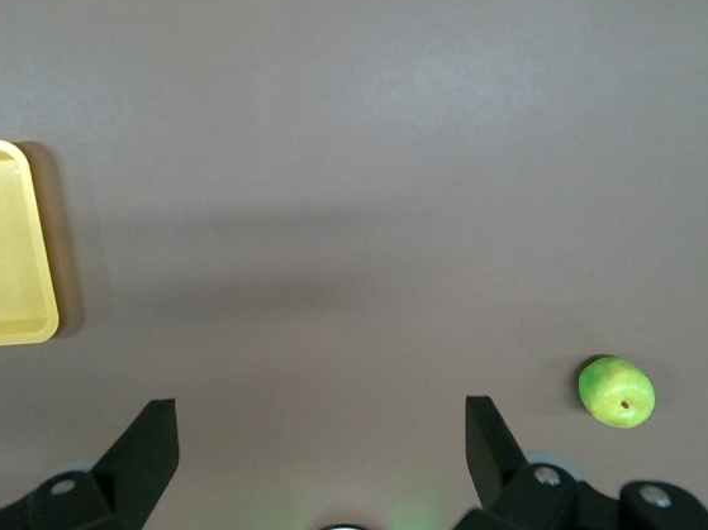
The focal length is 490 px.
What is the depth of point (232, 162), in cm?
61.3
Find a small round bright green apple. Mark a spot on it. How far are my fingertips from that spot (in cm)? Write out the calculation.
Where the fingertips would meet: pixel (321, 406), depth ≈ 16.4 cm
Small round bright green apple: pixel (617, 391), depth ≈ 57.5 cm
Ahead = object depth − fingertip depth = 57.5 − 16.4 = 41.1 cm
Right of the fingertips ≈ 32.2 cm
Down from the fingertips ≈ 13.3 cm
Straight-line distance = √(ahead² + right² + down²) = √(41.1² + 32.2² + 13.3²) = 53.9 cm
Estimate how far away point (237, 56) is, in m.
0.59
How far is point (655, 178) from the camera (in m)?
0.59
